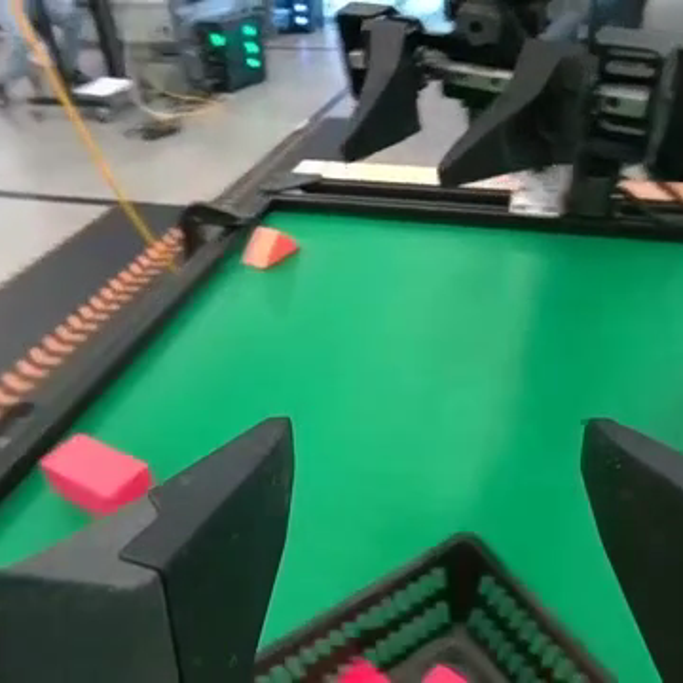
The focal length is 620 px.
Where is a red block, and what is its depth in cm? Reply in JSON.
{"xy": [99, 477], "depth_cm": 36.6}
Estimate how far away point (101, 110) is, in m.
4.082
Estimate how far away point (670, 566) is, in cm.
7.9
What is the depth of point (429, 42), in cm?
32.4
